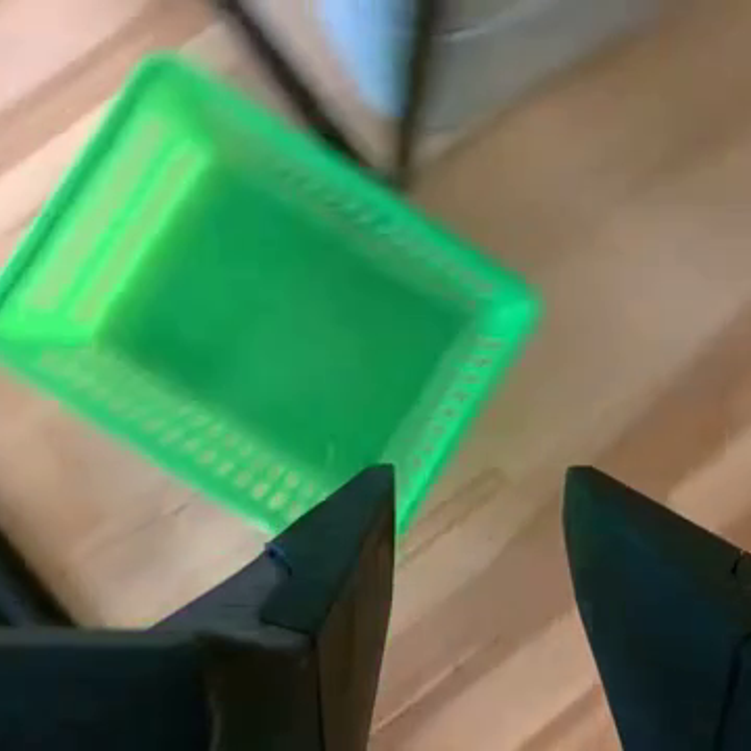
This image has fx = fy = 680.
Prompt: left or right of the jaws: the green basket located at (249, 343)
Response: Left

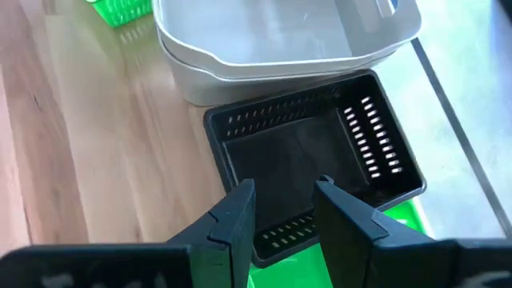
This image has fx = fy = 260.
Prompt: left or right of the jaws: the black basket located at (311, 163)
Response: Right

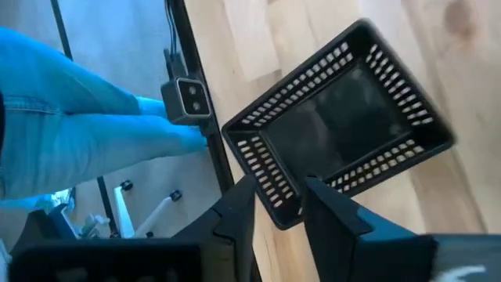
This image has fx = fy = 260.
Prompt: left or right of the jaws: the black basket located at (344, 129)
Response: Right

